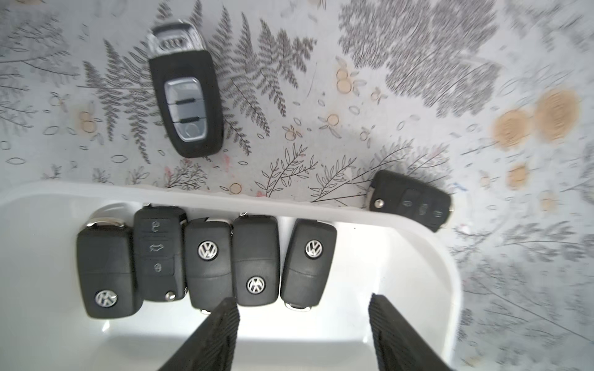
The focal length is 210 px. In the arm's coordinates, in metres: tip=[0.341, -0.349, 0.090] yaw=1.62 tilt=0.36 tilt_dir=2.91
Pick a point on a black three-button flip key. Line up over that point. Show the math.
Black three-button flip key: pixel (409, 200)
Spot straight below the gripper: (292, 252)
Gap right in the image ≈ 0.085 m
Gap up in the image ≈ 0.034 m
Image right, in the arm's axes = (cos(yaw), sin(yaw)) = (cos(1.62), sin(1.62)) = (-0.049, 0.999)
Image up, in the arm's axes = (-sin(yaw), cos(yaw)) = (-0.999, -0.049)
Move = gap right * image right + gap up * image up = 0.085 * (-0.049, 0.999) + 0.034 * (-0.999, -0.049) = (-0.038, 0.083) m
New position = tip + move = (0.341, -0.349) + (-0.038, 0.083) = (0.303, -0.266) m
Length of the move = sqrt((-0.038)^2 + 0.083^2) = 0.091 m
Lined up to begin with (within 0.02 m)? 0.091 >= 0.02, so no
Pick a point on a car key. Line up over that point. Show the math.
Car key: pixel (308, 263)
Spot straight below the gripper: (292, 252)
Gap right in the image ≈ 0.012 m
Gap up in the image ≈ -0.009 m
Image right, in the arm's axes = (cos(yaw), sin(yaw)) = (cos(1.62), sin(1.62)) = (-0.049, 0.999)
Image up, in the arm's axes = (-sin(yaw), cos(yaw)) = (-0.999, -0.049)
Move = gap right * image right + gap up * image up = 0.012 * (-0.049, 0.999) + (-0.009) * (-0.999, -0.049) = (0.008, 0.012) m
New position = tip + move = (0.341, -0.349) + (0.008, 0.012) = (0.349, -0.337) m
Length of the move = sqrt(0.008^2 + 0.012^2) = 0.014 m
Lined up to begin with (within 0.02 m)? 0.014 < 0.02, so yes
